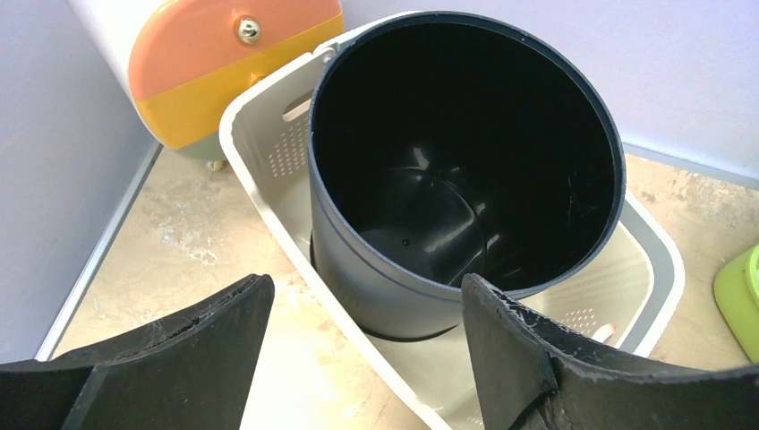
[request] Does the TCP fall short of the black bucket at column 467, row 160 after 8 inches along its heading?
[reply] yes
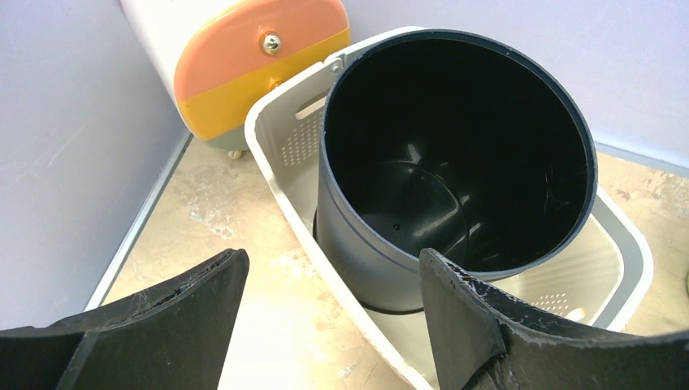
[request] Does the TCP fall short of the black bucket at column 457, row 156 after 24 inches along its heading?
[reply] no
